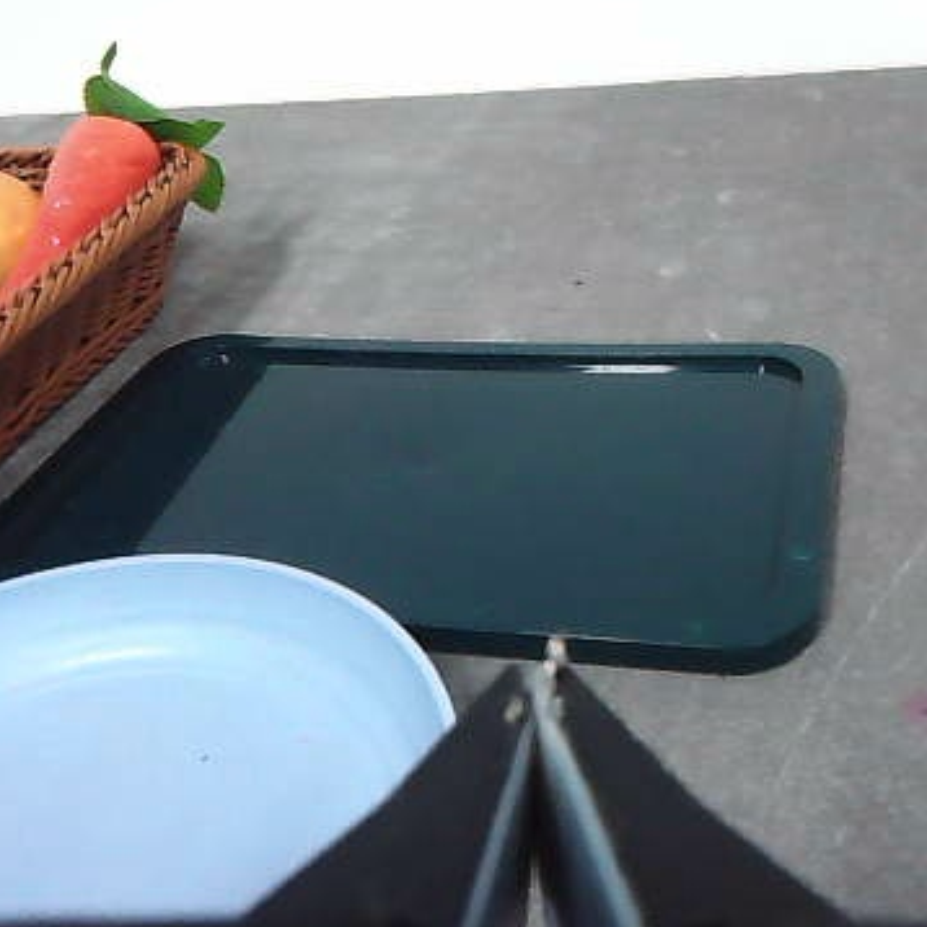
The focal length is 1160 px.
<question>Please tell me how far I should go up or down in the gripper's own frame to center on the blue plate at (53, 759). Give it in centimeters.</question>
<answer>Down by 10.4 cm</answer>
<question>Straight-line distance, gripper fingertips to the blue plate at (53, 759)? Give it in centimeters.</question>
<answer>21.9 cm</answer>
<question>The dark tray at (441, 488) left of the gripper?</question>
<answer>Yes</answer>
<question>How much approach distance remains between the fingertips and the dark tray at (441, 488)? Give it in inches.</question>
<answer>9.8 in</answer>
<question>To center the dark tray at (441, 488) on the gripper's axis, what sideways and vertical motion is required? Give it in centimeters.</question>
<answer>Left by 3.1 cm / down by 7.1 cm</answer>
